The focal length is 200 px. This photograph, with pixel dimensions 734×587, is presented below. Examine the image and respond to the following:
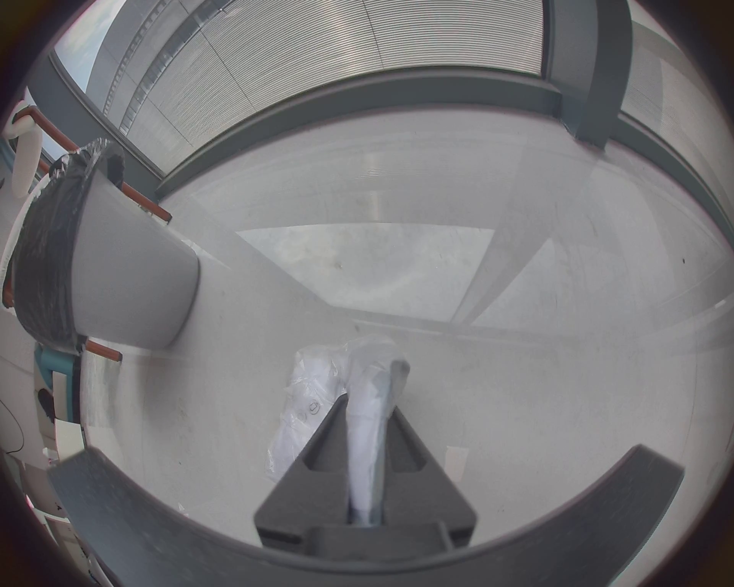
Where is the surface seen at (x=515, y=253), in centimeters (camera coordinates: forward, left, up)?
(13.2, -11.9, 3.2)

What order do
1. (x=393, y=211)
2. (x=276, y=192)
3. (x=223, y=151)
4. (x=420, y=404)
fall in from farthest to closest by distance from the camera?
(x=223, y=151)
(x=276, y=192)
(x=393, y=211)
(x=420, y=404)

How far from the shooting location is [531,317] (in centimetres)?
11.5

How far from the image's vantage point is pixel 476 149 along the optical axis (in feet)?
0.60

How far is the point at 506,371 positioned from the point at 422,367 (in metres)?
0.06

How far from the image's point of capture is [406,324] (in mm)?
140

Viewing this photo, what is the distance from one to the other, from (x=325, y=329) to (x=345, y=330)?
17 millimetres

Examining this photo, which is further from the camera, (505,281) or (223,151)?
(223,151)

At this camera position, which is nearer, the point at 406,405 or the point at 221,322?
the point at 406,405

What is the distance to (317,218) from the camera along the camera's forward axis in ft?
0.67

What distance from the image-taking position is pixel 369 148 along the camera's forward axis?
23.1cm

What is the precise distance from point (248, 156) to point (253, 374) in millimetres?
468

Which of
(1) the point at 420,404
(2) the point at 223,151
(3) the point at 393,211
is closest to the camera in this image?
(1) the point at 420,404

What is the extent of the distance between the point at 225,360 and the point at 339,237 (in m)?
0.17

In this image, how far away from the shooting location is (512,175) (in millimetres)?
158

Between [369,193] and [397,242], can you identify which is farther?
[369,193]

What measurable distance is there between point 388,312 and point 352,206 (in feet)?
0.39

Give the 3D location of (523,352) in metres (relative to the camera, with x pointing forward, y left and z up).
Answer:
(0.109, -0.107, -0.039)

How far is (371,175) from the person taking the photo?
20.7 centimetres

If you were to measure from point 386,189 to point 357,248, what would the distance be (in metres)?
0.08

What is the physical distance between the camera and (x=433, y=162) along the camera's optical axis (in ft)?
0.62

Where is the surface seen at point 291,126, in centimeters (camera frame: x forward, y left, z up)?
(33.8, 16.3, 36.5)

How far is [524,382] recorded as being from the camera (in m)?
0.10
